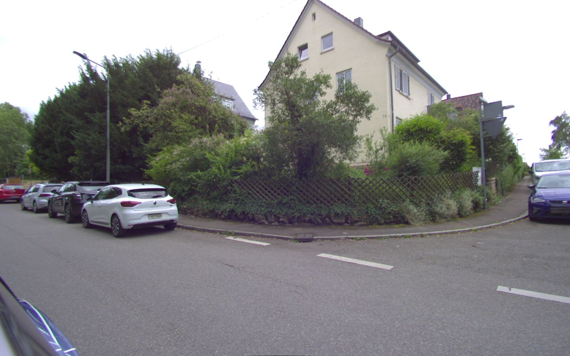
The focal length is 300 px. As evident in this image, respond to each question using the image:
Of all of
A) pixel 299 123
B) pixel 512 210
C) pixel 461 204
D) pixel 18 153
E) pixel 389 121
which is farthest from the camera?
pixel 18 153

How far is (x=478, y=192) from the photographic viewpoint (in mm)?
10499

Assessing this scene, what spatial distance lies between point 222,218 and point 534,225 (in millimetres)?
9218

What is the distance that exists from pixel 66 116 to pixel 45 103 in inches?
196

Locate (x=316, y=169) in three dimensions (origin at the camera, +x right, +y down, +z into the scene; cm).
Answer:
(122, -24, 995)

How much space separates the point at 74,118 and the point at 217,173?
493 inches

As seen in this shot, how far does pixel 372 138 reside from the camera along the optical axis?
33.7 feet

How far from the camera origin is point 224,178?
34.1 feet

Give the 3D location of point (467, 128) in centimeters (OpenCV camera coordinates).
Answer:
(849, -217, 1347)

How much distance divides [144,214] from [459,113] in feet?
44.0

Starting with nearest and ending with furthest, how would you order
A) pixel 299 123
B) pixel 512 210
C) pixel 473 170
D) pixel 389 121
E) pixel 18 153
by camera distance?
pixel 299 123 → pixel 512 210 → pixel 473 170 → pixel 389 121 → pixel 18 153

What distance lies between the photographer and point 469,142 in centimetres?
1167

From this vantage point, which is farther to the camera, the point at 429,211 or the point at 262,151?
the point at 262,151

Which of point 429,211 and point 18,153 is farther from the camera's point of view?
point 18,153

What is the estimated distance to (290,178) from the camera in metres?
9.18

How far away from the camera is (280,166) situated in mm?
9715

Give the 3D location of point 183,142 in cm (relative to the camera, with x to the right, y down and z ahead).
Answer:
(-472, -164, 1442)

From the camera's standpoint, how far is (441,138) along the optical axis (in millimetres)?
12061

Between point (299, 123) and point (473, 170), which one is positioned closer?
point (299, 123)

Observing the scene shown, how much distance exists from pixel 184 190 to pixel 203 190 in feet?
4.03

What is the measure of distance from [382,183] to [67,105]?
18.9m

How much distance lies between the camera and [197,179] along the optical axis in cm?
1153

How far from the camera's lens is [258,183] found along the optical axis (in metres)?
9.59
